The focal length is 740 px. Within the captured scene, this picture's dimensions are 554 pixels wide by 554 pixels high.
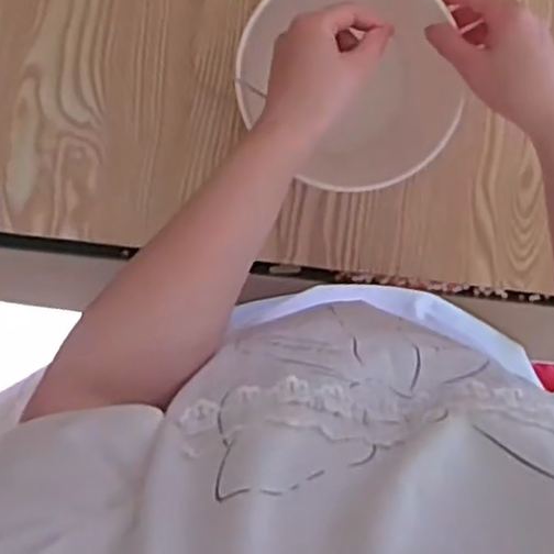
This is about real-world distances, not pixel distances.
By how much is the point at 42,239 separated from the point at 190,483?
0.40 meters

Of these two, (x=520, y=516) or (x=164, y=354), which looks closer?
(x=520, y=516)

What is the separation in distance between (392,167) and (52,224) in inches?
11.94

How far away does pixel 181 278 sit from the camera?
450mm

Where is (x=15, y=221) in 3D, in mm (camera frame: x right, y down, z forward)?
(-228, -51, 652)

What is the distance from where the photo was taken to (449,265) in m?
0.69

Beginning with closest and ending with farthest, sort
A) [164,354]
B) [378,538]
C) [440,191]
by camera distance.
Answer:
1. [378,538]
2. [164,354]
3. [440,191]

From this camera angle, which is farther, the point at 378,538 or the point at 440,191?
the point at 440,191

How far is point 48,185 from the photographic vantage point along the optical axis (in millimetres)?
649

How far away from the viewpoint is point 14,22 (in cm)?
60.7

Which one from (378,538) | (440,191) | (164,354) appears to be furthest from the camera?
(440,191)

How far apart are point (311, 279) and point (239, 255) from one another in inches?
9.24

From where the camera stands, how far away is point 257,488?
0.31m

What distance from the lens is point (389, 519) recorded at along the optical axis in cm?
30.6

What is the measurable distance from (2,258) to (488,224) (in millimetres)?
435

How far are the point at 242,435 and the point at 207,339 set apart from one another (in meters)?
0.13

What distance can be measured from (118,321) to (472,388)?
0.20 m

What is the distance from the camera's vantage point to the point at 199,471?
332mm

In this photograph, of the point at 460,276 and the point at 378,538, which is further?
the point at 460,276

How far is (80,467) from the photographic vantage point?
1.108ft

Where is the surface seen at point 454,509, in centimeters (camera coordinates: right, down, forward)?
(7.0, 8.9, 31.2)

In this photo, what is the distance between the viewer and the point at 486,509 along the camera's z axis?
1.028ft

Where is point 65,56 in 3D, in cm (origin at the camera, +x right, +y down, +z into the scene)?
(-18.3, -19.0, 61.9)
